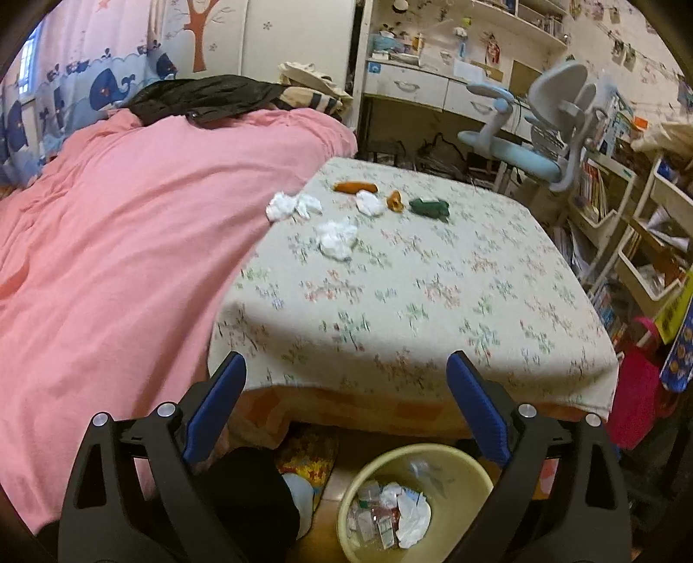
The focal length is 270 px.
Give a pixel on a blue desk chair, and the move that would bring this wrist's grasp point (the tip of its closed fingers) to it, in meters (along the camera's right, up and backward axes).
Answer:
[526, 157], offset (0.583, 0.432, -0.512)

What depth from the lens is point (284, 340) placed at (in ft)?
0.75

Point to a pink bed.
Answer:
(108,243)

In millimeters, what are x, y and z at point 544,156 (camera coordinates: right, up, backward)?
(687, 431, -647)

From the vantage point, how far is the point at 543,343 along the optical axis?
224 mm

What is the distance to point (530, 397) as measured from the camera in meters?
0.24

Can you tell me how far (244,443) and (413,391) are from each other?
0.25 meters

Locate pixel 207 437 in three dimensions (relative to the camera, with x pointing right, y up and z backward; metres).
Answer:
(-0.045, -0.052, -0.069)

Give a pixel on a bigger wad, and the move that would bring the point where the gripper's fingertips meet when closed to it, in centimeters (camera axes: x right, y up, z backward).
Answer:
(337,238), offset (-0.8, 8.2, -16.1)

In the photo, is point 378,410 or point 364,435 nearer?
point 378,410

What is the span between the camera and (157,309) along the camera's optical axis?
0.576 feet

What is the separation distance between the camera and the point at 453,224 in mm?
407

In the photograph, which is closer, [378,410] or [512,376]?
[512,376]

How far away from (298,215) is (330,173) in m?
0.19

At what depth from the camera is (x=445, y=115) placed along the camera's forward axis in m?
1.48

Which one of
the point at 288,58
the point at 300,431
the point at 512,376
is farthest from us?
the point at 288,58

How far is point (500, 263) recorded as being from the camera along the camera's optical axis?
1.095 feet

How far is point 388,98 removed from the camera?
1110 mm

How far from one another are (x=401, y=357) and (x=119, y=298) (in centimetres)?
24.6

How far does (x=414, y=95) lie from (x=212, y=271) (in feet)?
4.36
